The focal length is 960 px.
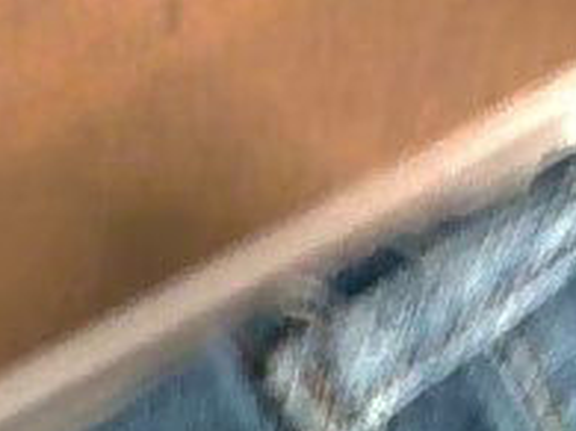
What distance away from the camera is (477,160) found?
0.953ft

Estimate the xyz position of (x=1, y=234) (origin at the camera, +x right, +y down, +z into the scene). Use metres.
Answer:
(-0.077, 0.006, 0.270)

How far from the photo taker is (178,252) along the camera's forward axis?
0.273 m

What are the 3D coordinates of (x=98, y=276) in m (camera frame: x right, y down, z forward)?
(-0.051, 0.017, 0.269)

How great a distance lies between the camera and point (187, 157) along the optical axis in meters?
0.281

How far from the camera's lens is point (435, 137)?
291 mm

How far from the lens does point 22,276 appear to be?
10.52 inches

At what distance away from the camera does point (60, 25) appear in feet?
0.947

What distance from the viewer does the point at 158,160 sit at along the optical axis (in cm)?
28.0

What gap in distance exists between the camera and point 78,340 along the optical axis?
0.865ft

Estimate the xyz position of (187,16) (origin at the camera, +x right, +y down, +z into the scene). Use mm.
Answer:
(-29, -58, 294)

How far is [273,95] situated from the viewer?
290mm

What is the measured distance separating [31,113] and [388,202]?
0.105 meters
